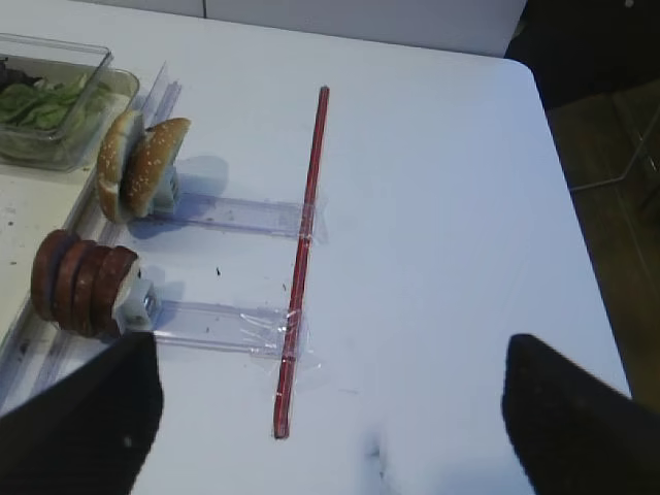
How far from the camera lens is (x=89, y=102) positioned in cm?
50.0

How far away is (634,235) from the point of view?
58.09 inches

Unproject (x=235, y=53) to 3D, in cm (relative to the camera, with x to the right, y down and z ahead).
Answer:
(-12.0, -22.0, 62.2)

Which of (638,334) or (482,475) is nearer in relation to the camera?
(482,475)

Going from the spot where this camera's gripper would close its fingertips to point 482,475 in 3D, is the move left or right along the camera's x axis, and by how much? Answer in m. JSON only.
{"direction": "right", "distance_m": 0.102}

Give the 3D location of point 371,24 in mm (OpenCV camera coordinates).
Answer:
(51, -271, 659)

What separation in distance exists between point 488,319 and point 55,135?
40.1 cm

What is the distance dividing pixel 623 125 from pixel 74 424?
2.065 m

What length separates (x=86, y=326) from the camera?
13.51 inches

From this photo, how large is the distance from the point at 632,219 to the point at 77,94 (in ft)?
5.039

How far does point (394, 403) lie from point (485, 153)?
309mm

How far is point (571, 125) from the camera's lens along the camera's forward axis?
1767 millimetres

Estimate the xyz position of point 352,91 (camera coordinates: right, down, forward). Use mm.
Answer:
(23, -168, 601)

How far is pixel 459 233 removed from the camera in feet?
1.574

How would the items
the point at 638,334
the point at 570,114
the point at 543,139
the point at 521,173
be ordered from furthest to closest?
the point at 570,114
the point at 638,334
the point at 543,139
the point at 521,173

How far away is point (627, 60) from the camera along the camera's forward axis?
3.657 feet

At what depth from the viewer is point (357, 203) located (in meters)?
0.490

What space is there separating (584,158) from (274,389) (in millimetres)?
1602

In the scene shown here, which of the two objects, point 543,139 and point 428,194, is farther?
point 543,139

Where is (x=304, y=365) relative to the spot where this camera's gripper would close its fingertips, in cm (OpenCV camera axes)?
(-2.1, 6.8, 26.3)

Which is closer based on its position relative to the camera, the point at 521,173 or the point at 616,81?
the point at 521,173

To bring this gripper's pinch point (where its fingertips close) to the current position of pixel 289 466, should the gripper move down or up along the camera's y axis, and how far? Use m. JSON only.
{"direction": "down", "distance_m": 0.123}

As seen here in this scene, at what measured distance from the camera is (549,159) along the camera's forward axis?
563 mm

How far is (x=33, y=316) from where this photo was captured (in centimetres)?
37.8

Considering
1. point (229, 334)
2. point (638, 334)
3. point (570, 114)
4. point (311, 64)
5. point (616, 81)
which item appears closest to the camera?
point (229, 334)

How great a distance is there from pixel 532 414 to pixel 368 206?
390 mm

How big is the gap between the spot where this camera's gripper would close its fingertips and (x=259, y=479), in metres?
0.252
